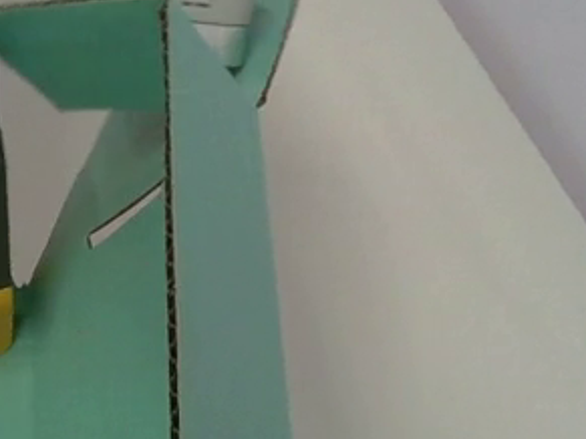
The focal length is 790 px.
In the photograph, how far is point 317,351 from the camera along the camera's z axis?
34.6cm

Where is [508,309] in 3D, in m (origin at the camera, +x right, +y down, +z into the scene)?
(0.110, 0.047, 0.426)

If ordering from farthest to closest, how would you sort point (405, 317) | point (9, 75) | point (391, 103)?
point (391, 103), point (405, 317), point (9, 75)

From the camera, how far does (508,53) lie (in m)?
0.49

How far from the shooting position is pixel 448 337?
1.288 feet

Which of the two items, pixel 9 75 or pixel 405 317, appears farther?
pixel 405 317

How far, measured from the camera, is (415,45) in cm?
50.4

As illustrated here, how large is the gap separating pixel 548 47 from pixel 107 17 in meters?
0.37

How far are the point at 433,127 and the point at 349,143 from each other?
0.219 ft

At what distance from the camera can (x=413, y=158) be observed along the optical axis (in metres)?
0.45

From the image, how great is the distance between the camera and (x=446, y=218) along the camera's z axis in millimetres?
438

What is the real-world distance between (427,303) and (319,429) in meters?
0.10

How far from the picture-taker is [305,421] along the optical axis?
32.3cm

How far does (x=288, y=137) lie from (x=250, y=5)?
22.6 cm

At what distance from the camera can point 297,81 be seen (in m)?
0.43

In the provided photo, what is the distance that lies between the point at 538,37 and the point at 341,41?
0.361ft

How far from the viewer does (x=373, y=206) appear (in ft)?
1.36

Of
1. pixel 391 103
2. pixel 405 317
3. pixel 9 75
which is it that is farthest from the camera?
pixel 391 103

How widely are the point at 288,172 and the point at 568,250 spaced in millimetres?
182

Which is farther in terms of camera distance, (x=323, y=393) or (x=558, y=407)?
(x=558, y=407)

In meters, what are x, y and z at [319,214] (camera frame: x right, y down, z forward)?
(0.012, -0.002, 0.391)

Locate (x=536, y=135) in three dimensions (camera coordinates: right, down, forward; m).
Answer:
(0.140, -0.048, 0.491)
